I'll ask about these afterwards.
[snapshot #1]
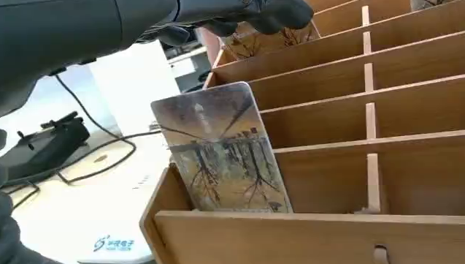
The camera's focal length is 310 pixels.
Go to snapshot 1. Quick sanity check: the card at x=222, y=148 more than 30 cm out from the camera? nope
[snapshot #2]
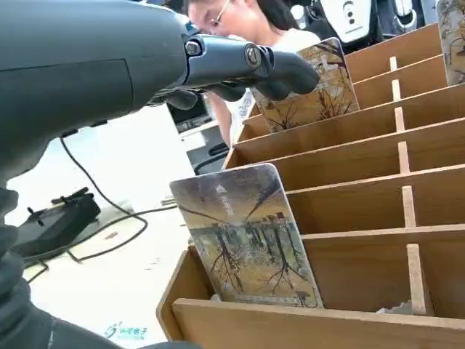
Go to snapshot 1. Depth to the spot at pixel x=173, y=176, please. 15.8 cm
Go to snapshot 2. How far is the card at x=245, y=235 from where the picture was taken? 12.4 cm
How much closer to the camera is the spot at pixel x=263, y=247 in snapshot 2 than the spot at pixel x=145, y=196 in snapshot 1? 13.2 cm
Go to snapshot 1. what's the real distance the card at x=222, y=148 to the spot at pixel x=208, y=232 3.5 cm
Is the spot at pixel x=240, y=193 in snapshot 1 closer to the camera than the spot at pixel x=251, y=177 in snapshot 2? nope
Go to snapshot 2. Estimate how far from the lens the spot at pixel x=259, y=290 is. 13.1 cm
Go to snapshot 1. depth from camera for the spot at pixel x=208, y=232 12.7 cm
